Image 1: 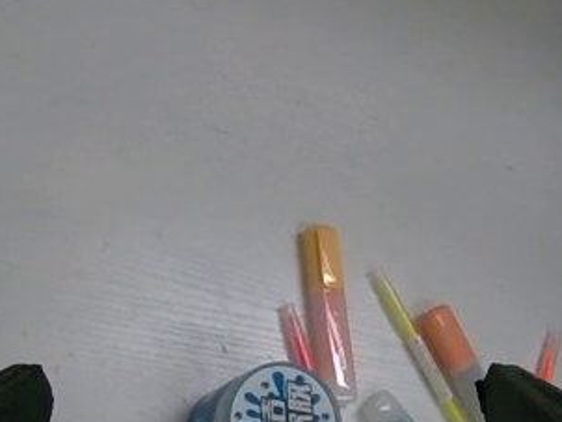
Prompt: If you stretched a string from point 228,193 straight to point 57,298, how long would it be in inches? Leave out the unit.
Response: 5.0

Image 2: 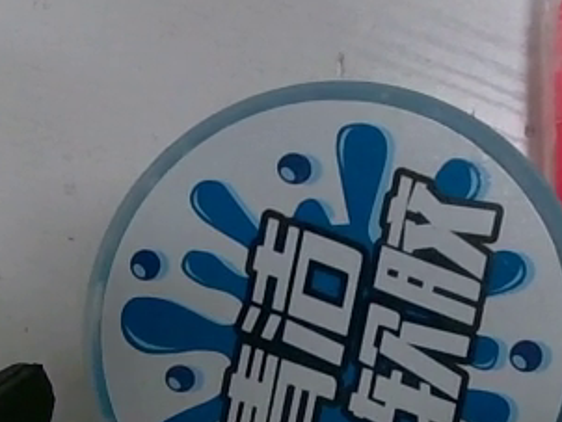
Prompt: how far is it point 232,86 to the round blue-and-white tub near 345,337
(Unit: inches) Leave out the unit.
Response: 3.4

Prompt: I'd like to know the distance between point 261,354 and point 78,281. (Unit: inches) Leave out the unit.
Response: 3.1

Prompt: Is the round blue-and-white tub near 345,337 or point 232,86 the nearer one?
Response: round blue-and-white tub near 345,337

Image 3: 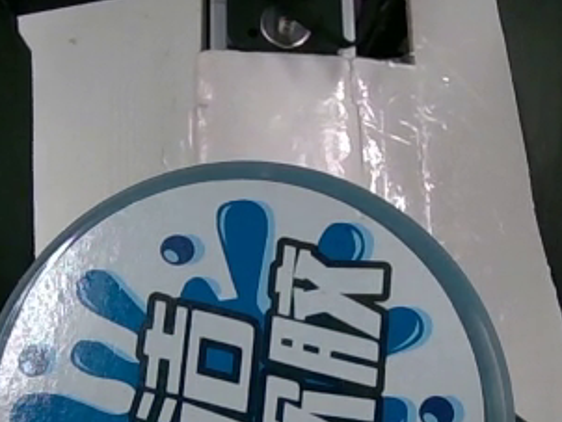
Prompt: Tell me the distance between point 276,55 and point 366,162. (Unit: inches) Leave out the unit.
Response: 3.3

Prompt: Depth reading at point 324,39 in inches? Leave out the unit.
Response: 17.9

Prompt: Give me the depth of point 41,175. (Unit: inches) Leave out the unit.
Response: 16.1

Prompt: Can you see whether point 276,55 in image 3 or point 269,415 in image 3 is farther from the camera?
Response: point 276,55 in image 3

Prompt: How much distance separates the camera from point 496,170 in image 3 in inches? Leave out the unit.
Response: 17.5

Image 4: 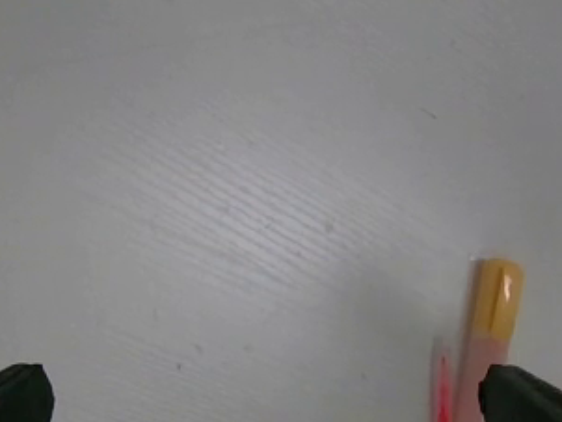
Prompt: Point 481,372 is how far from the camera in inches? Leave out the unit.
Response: 15.4

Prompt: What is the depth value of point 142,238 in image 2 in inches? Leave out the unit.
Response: 3.4

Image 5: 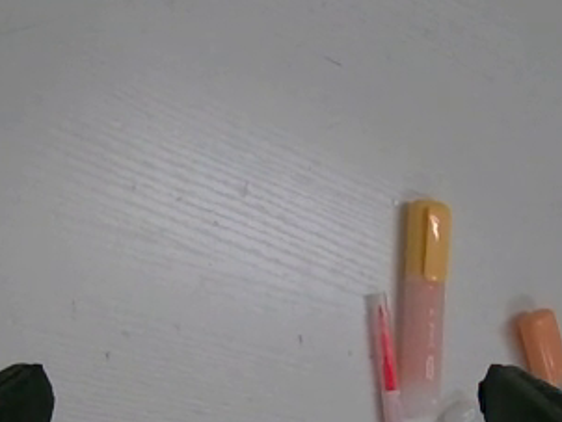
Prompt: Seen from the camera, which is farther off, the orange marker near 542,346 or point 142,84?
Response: orange marker near 542,346

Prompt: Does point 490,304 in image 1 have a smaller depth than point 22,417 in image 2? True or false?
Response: False

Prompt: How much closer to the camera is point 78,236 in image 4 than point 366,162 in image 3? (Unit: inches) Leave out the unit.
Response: 4.5

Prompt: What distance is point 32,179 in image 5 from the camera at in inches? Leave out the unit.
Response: 12.5

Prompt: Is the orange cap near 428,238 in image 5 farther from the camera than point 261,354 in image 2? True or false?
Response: True

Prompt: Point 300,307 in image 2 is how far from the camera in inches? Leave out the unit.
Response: 3.4

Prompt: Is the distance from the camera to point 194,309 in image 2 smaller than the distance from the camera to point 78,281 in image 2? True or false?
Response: True

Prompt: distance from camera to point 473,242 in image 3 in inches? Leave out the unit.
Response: 16.8

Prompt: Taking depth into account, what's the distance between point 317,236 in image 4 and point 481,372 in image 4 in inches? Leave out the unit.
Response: 4.8

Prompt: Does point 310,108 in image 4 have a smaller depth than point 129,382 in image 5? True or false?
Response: False

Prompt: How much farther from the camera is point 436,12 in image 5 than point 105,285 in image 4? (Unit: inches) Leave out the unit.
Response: 4.1

